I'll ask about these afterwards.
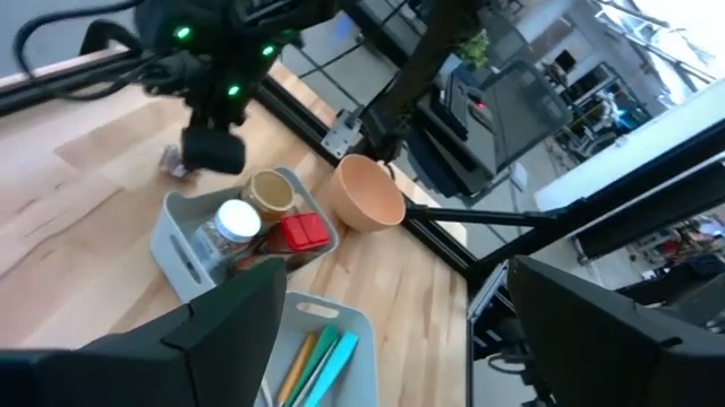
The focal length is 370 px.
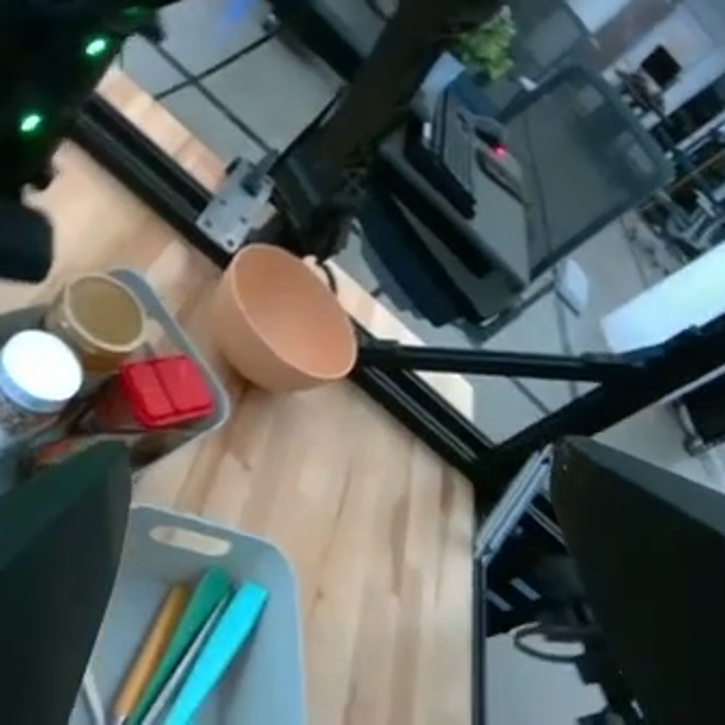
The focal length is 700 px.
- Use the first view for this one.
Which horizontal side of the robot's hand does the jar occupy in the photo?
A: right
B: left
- B
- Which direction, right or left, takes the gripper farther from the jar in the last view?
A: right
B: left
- A
